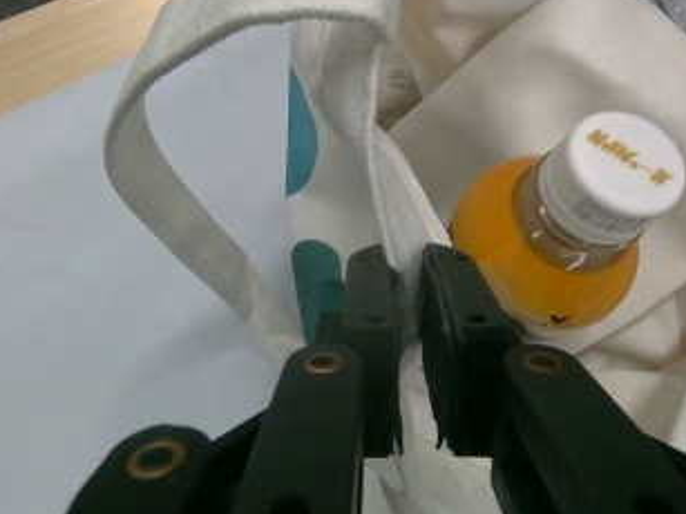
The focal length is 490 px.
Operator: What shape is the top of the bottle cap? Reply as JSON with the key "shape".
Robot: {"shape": "round"}
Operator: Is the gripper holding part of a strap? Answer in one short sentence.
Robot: Yes, a white strap is between its jaws.
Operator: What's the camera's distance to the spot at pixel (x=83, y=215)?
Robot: about 27.9 centimeters
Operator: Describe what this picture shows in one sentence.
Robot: A dark gripper is closed on the white strap of a cloth bag, which has a bottle of orange liquid resting on it.
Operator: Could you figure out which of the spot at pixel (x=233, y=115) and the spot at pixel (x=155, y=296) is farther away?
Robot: the spot at pixel (x=233, y=115)
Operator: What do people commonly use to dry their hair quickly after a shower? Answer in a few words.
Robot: A hair dryer
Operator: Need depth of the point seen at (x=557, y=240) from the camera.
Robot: about 12.9 centimeters
